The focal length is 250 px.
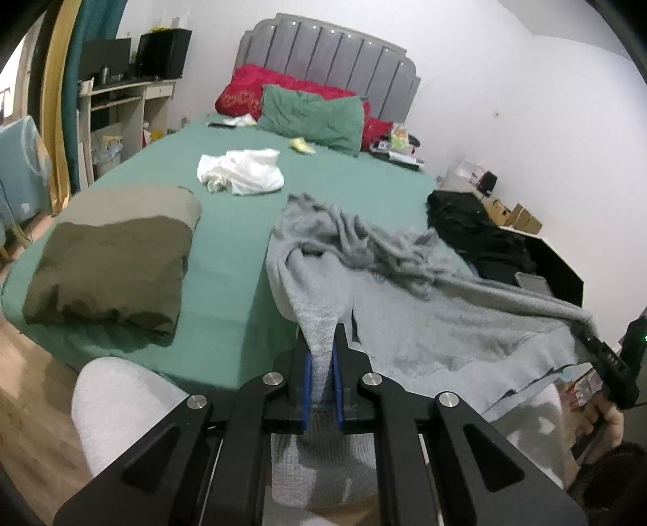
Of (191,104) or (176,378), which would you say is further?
(191,104)

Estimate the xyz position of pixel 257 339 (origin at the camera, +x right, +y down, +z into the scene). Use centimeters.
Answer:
(-8.9, 10.5, 33.7)

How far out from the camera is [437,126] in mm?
1817

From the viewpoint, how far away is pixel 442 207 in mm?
819

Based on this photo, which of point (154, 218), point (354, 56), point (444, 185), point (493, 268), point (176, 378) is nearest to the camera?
point (176, 378)

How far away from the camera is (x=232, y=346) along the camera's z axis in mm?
317

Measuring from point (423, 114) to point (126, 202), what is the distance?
224.3 centimetres

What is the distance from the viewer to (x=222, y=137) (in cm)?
96.9

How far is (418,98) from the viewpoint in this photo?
5.382 feet

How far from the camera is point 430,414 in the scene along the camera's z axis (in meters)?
0.06

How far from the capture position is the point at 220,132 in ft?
3.43

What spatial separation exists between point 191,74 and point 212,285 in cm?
198.4

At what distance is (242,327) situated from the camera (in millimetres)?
344

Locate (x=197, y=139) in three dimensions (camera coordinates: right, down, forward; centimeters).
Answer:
(-53.0, -55.2, 89.3)

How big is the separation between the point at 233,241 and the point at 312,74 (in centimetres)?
171.5

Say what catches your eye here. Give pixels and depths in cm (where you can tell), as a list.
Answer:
- bed [234, 242]: 47.4 cm
- gray sweater [404, 283]
- folded brown garment [113, 259]: 23.6 cm

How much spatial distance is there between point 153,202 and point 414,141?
169.3cm

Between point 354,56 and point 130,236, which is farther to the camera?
point 354,56
